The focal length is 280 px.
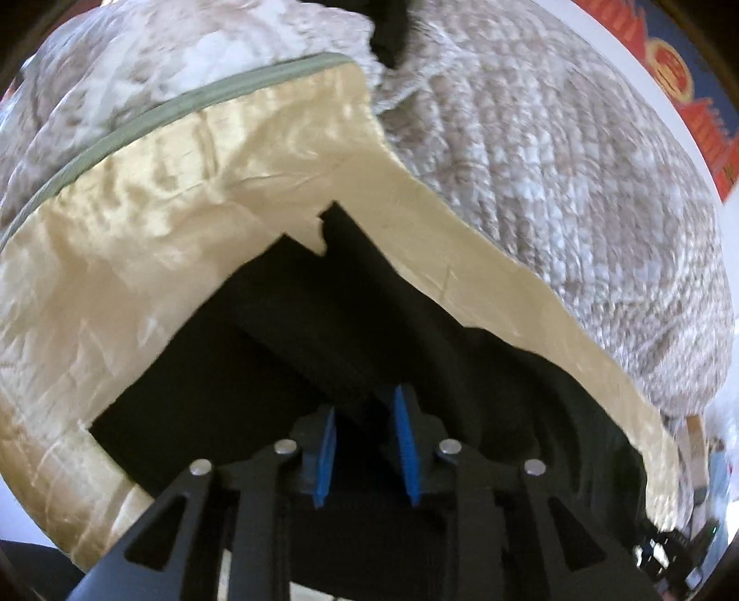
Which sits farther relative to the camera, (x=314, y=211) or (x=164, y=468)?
(x=314, y=211)

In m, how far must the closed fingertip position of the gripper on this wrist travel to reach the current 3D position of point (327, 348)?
0.028

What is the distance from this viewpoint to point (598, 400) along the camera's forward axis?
294 millimetres

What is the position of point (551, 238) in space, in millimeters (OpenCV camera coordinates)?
(336, -142, 421)

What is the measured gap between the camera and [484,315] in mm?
257

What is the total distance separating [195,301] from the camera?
0.411ft

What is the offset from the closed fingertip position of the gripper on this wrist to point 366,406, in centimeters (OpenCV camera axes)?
(0.1, 0.7, -0.2)

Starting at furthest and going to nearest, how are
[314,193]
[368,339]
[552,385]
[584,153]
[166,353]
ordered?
[584,153] → [314,193] → [552,385] → [368,339] → [166,353]

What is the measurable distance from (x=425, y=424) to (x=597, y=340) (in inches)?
25.26

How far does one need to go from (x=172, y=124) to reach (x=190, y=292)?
0.103 metres

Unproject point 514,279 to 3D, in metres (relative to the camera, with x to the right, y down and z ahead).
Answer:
(0.196, -0.051, 0.336)

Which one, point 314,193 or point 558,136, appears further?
point 558,136

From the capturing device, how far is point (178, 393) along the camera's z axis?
0.326 feet

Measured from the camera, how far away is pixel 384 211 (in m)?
0.253

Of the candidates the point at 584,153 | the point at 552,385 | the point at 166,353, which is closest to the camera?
the point at 166,353

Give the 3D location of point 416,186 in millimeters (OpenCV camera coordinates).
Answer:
(64, -163, 325)

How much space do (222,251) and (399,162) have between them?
27.1 cm

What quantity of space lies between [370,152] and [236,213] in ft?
0.652

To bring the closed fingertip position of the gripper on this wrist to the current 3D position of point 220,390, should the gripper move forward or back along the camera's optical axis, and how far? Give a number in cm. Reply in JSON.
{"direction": "back", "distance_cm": 2.2}

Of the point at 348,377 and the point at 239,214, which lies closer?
the point at 348,377

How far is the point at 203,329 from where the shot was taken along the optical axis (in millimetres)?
120

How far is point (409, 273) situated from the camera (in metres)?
0.225

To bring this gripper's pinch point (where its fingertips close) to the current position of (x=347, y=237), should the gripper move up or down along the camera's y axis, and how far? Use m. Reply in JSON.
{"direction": "up", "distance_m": 0.083}

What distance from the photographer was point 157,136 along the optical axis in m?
0.105

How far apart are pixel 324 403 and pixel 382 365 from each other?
0.036 meters

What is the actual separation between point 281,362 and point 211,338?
1.40 inches

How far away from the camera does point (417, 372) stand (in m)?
0.142
